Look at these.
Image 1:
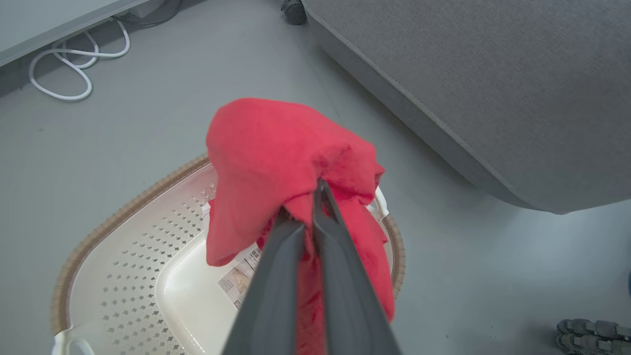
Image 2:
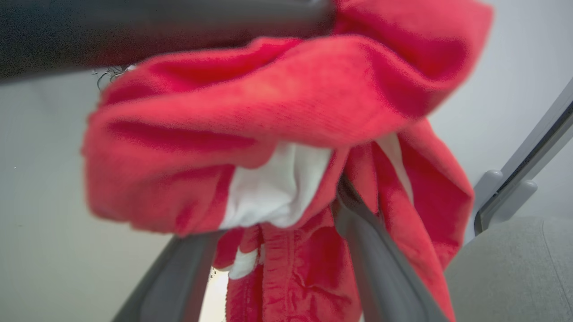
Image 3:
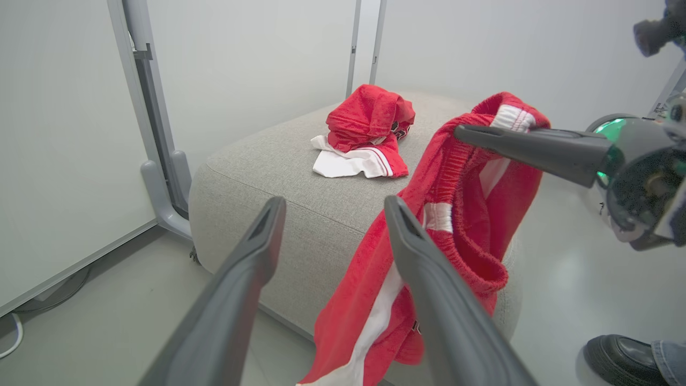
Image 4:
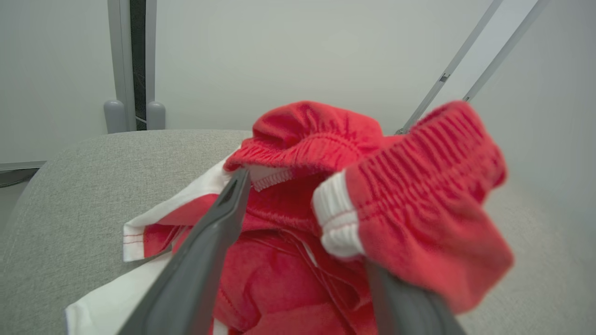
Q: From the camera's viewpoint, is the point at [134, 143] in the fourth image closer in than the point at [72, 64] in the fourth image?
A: yep
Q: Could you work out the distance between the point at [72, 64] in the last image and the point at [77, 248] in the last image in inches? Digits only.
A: 16.9
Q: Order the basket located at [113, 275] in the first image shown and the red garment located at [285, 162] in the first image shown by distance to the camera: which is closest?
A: red garment
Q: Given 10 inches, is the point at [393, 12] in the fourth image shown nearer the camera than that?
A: nope
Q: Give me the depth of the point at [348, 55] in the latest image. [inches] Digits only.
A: 25.9
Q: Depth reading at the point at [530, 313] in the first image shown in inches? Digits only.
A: 14.8
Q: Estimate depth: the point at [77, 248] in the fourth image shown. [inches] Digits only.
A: 6.3
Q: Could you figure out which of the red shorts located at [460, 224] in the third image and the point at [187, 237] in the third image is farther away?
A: point at [187, 237] in the third image
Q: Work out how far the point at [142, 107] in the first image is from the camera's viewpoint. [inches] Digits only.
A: 17.0
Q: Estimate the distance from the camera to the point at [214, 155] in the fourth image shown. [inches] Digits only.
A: 11.0
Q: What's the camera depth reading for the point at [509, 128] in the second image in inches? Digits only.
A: 18.8
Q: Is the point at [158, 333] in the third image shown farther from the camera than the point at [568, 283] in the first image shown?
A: yep
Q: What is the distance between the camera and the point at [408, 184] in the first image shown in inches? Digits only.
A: 17.3
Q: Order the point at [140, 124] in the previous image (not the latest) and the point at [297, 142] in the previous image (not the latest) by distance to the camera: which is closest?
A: point at [297, 142] in the previous image (not the latest)
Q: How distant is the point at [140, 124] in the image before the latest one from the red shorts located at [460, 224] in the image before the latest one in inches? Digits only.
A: 27.6
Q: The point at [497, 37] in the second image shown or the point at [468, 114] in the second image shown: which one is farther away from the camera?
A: point at [468, 114] in the second image shown
